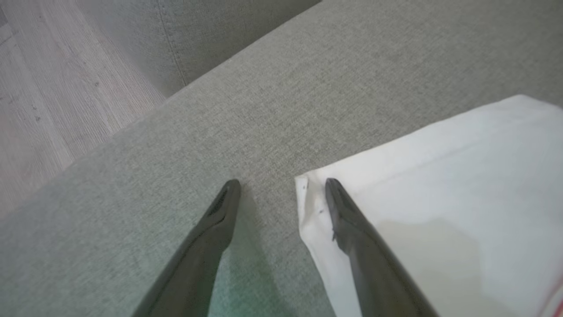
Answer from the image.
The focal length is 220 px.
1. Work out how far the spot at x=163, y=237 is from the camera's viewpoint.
The spot at x=163, y=237 sits about 10.3 cm away.
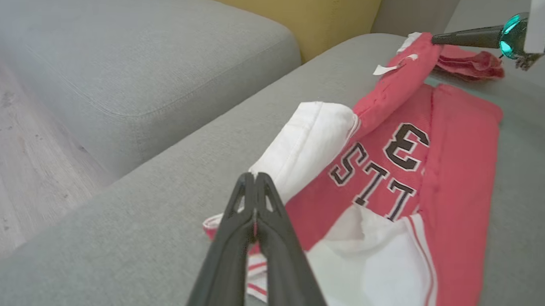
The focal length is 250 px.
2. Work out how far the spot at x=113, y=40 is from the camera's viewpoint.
The spot at x=113, y=40 sits about 52.1 cm away.
